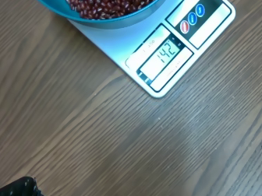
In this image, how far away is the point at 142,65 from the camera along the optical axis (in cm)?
31.1

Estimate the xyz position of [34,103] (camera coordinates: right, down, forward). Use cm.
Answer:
(-12.3, 0.7, 34.5)

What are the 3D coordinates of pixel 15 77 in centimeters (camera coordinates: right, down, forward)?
(-15.0, -2.7, 35.3)

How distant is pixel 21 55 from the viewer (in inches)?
13.97

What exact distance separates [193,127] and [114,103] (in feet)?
0.35

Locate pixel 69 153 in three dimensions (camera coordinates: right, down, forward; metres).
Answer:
(-0.077, 0.071, 0.332)

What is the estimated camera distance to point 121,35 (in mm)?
316

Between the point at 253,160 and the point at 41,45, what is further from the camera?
the point at 41,45

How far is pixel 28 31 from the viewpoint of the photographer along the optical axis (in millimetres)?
357

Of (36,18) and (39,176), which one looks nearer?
(39,176)

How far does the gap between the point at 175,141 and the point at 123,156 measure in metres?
0.07

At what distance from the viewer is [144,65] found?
311mm

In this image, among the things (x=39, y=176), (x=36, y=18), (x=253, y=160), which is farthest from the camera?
(x=36, y=18)

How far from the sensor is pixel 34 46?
354 mm

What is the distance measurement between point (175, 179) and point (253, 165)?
0.326 ft

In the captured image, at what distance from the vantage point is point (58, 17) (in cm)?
35.4

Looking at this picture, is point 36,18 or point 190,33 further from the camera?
point 36,18

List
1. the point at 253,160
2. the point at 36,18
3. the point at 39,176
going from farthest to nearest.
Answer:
the point at 36,18, the point at 39,176, the point at 253,160

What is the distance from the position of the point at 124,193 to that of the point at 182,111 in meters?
0.13

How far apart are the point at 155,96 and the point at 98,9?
11.8 cm

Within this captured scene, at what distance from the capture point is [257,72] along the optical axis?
308 millimetres

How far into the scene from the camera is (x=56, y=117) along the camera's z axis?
339mm

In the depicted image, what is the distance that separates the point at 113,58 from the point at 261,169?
23.0 cm
